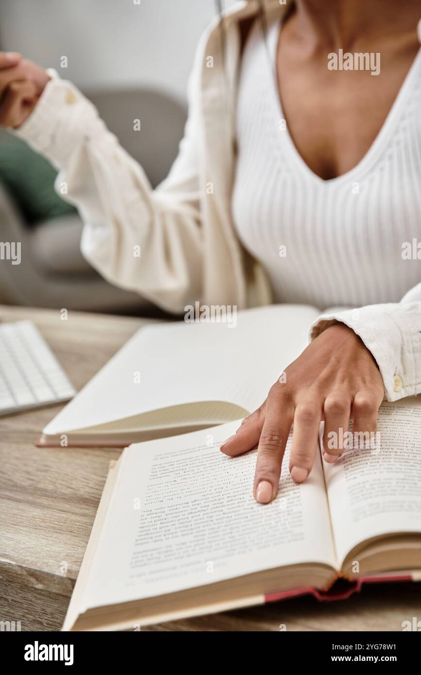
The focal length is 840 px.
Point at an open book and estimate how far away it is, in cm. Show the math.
Location: (183, 377)
Edge pixels: (38, 442), (318, 314)
Size in the image = sqrt((318 - 38)^2 + (442 - 314)^2) = 308 px
Actual size ≈ 28.0 cm
Distance = focal length * actual size / size in the image = 840 * 28.0 / 308 = 76.4 cm
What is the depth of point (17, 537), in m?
0.620
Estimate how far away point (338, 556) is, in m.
0.529
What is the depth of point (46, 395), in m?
0.824
